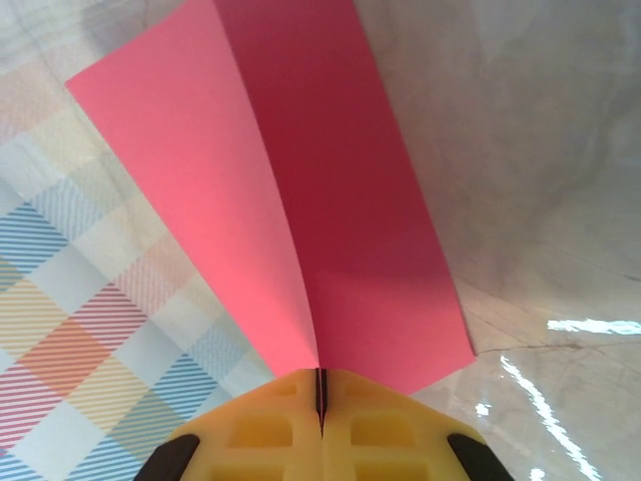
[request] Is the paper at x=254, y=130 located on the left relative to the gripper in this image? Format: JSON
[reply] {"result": true}
